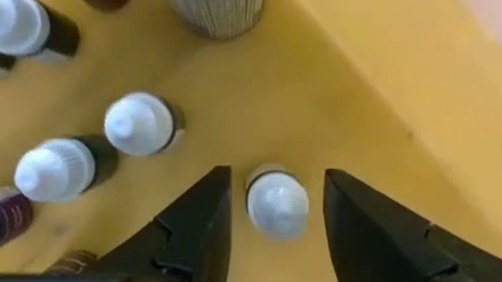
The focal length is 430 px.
the yellow bin at <442, 125> L/R = right
